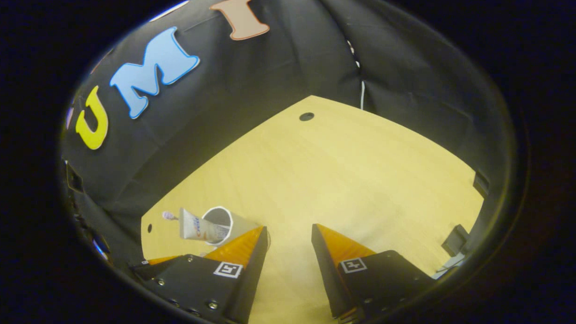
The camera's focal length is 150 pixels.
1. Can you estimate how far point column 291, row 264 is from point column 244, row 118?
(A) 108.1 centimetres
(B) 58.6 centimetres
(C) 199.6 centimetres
B
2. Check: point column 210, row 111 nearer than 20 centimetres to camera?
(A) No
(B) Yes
A
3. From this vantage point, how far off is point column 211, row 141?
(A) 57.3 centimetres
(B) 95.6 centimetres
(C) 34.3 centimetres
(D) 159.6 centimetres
A
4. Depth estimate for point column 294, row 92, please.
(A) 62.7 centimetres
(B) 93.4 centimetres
A
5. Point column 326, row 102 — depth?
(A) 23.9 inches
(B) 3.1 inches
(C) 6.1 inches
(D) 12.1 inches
A
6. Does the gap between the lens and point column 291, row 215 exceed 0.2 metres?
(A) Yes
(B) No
A
